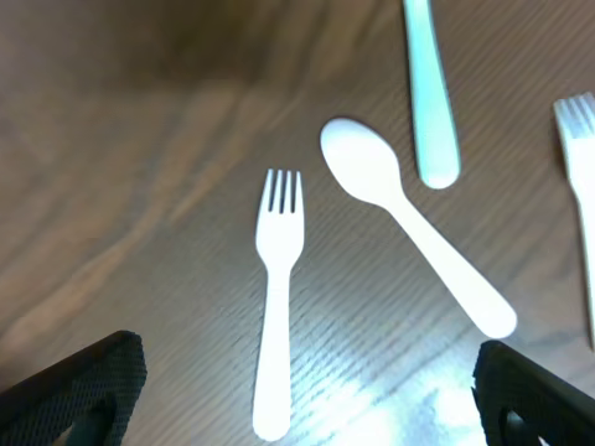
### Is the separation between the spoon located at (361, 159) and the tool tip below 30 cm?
Yes

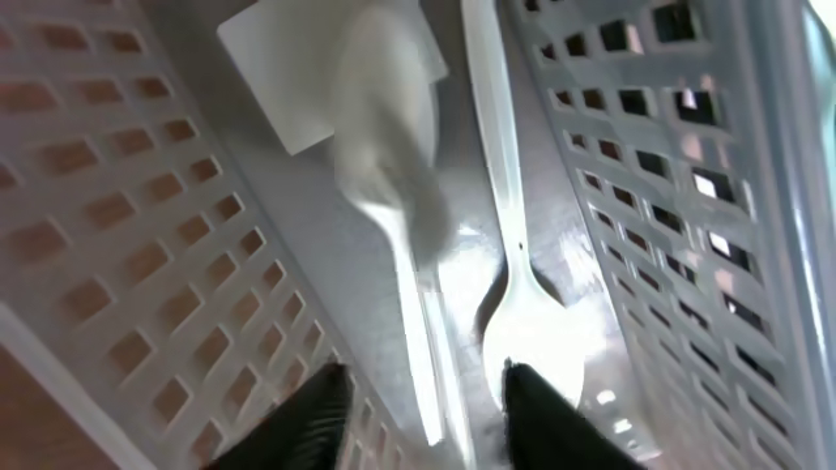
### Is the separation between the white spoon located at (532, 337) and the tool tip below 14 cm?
Yes

